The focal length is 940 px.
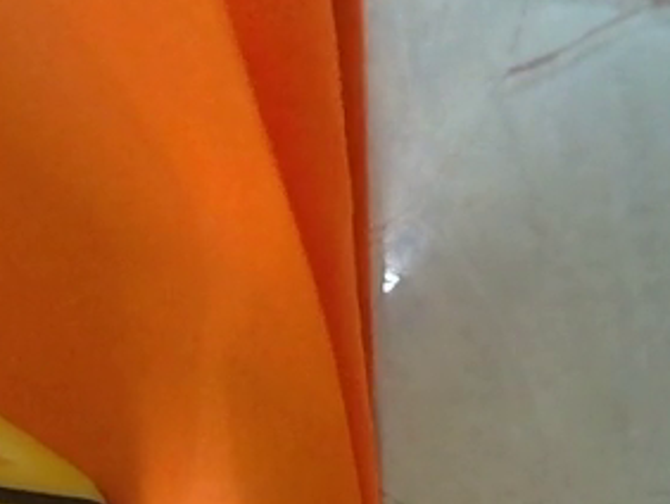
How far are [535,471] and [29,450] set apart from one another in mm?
49

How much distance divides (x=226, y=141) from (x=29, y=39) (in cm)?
1.8

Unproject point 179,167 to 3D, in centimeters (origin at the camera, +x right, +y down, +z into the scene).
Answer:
(-1.1, -0.6, 6.8)

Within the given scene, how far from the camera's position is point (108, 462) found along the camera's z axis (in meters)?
0.086

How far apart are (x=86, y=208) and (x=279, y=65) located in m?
0.021

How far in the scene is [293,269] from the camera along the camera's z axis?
6.8 centimetres

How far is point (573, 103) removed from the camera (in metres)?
0.057

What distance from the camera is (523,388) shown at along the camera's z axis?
0.066 meters

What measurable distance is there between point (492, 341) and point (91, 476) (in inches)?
1.74

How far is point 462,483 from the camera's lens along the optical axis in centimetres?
7.1

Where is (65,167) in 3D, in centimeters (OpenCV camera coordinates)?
(-2.1, -0.7, 7.3)

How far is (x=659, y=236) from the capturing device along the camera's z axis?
0.189ft

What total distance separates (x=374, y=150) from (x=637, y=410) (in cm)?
2.4

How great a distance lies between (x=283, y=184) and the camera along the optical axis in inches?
2.57

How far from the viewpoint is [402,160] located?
6.3cm

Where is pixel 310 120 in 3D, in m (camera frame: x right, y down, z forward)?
(-0.002, -0.009, 0.063)

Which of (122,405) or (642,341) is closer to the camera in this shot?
(642,341)

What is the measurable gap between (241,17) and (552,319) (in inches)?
1.12

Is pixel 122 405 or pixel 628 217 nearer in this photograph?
pixel 628 217

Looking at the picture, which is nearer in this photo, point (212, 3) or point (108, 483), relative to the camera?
point (212, 3)

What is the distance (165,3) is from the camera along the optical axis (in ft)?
0.208
